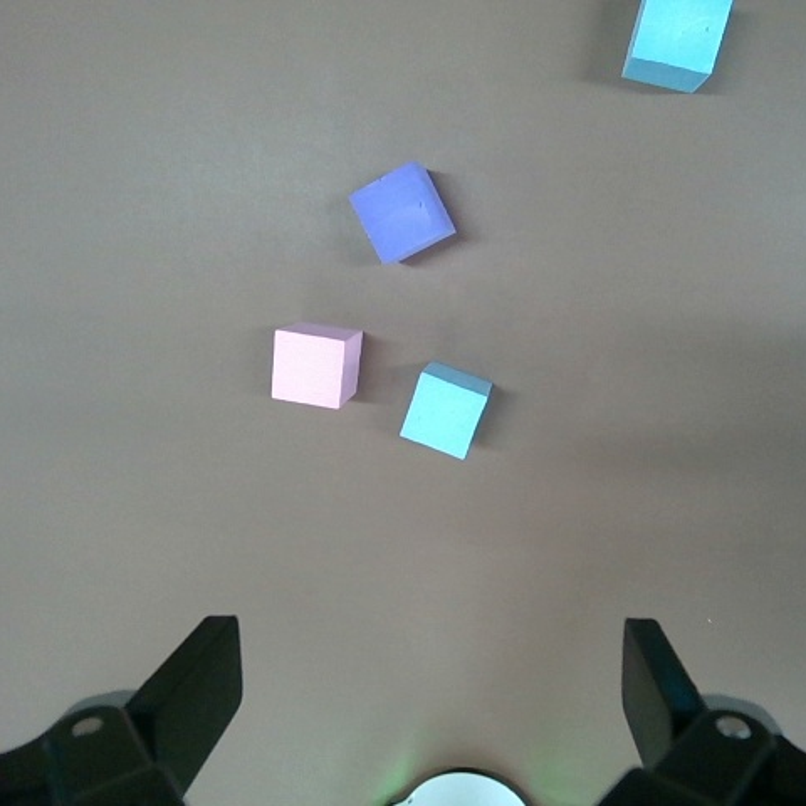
The gripper needs to line up with the purple block located at [402, 210]; what side-to-side move does that take (m)? Positive means right. -> -0.046
Along the line the hand is pointing, how far ahead of the fingertips does the purple block located at [402, 210] lie (m)? -> 0.369
tell me up or down in the wrist image to point at the purple block located at [402, 210] -> up
